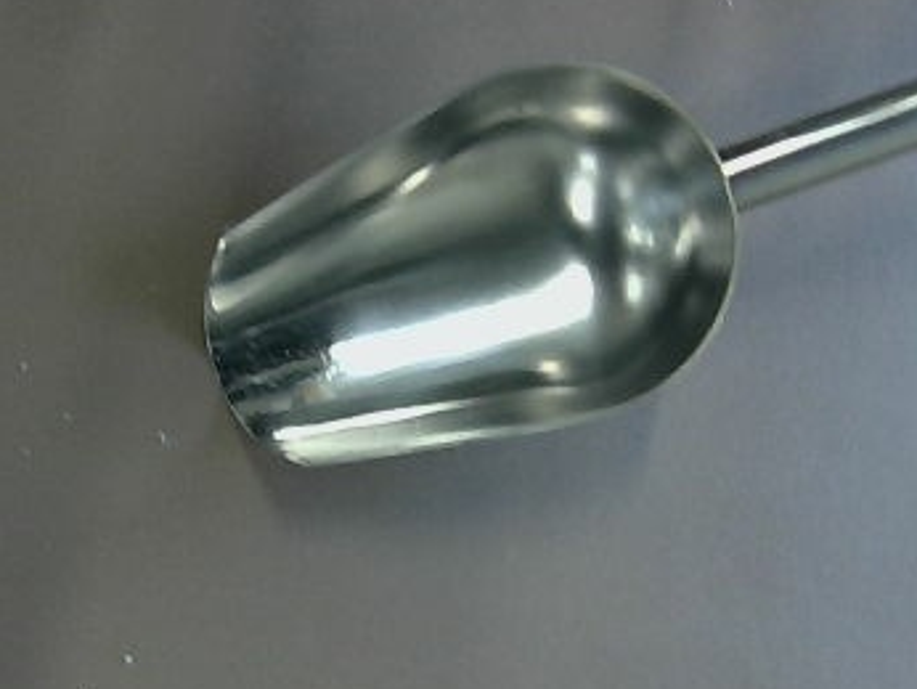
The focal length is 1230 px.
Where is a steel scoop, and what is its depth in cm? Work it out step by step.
Pixel: (499, 274)
Endpoints: (543, 67), (695, 349)
Apparent span = sqrt((695 - 543)**2 + (349 - 67)**2) = 320 px
True span ~ 8.8 cm
Distance = focal length * true span / apparent span = 1230 * 8.8 / 320 = 33.8 cm
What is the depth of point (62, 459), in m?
0.349
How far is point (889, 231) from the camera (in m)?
0.390
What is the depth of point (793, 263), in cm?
38.5
